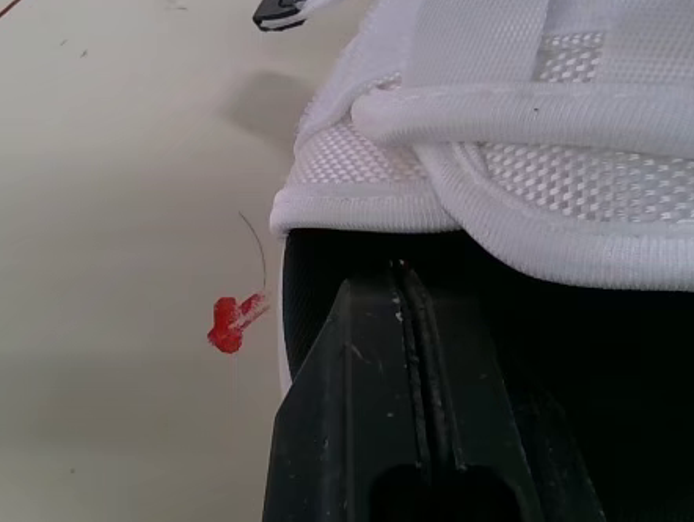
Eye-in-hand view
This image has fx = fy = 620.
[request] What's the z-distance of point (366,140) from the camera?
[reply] ~0.091 metres.
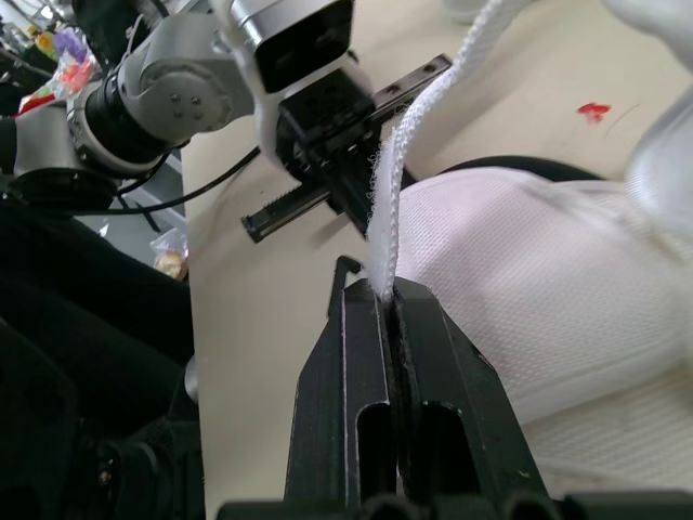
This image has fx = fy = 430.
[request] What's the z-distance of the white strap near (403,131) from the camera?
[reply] ~0.089 metres.
